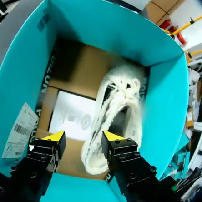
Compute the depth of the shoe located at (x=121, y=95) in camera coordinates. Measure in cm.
17.2 cm from the camera.
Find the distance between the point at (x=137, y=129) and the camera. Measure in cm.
Roughly 16.0 cm from the viewpoint.
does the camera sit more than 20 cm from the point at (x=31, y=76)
No
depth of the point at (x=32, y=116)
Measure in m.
The camera is 0.159 m from the point at (x=32, y=116).
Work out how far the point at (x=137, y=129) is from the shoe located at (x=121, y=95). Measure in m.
approx 0.068 m
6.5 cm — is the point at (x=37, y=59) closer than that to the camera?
No
